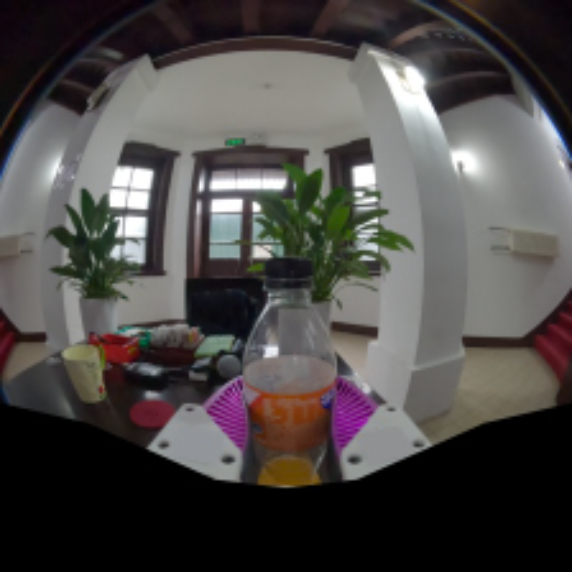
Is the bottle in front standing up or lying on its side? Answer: The bottle is standing upright.
Quick one: point [414, 167] nearer the lens than point [348, 297]? Answer in JSON. Answer: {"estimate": true}
What's the depth of the dark chair at pixel [225, 307] in this frame (metres)? Answer in JSON. Answer: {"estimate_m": 1.02}
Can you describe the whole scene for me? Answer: A clear plastic bottle with an orange label and a dark cap stands upright close to the camera, between the gripper's purple-and-white parts. Behind it is a dark table with a cup, a round red item and assorted clutter, with two leafy potted plants beyond. The room has white walls and pillars, dark-framed windows and a dark beamed ceiling.
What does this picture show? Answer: It shows a bottle with an orange label held up close in front of a cluttered dark table, in a white-walled room with potted plants and tall windows.
Estimate the true distance between point [414, 167] and point [358, 328]. Report lengths in metres. Answer in JSON. Answer: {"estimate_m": 2.79}
